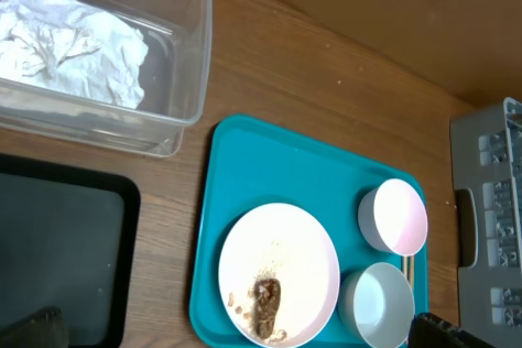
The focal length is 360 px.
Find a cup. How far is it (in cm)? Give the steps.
Pixel: (376, 298)
Edges: (361, 272), (396, 347)
Span in the image = √((396 − 361)² + (347 − 272)²) = 83 px
Actual span ≈ 11.3 cm
Depth = focal length × actual span / span in the image = 360 × 11.3 / 83 = 49.0 cm
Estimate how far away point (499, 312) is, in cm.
58.7
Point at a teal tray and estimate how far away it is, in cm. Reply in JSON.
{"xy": [273, 165], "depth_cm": 51.9}
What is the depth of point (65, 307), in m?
0.363
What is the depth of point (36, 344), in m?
0.081
